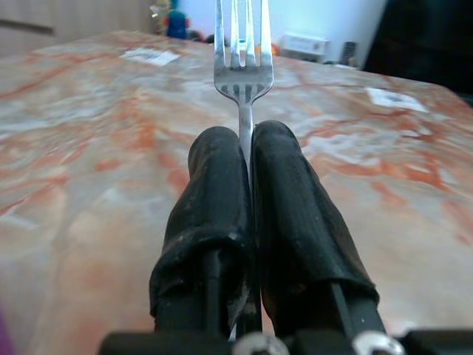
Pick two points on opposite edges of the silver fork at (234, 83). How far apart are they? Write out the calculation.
True size ≈ 2.3 cm
Edges: (214, 84), (272, 82)
Size in the image = √((272 − 214)² + (84 − 82)²) = 58 px
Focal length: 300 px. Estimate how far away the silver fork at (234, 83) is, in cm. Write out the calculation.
Distance = focal length × true size ÷ size in the image = 300 × 2.3 ÷ 58 = 11.9 cm
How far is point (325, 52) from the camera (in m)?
1.221
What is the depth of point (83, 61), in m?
0.570
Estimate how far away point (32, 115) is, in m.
0.368
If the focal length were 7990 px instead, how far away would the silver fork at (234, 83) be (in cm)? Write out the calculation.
Distance = focal length × true size ÷ size in the image = 7990 × 2.3 ÷ 58 = 316.8 cm
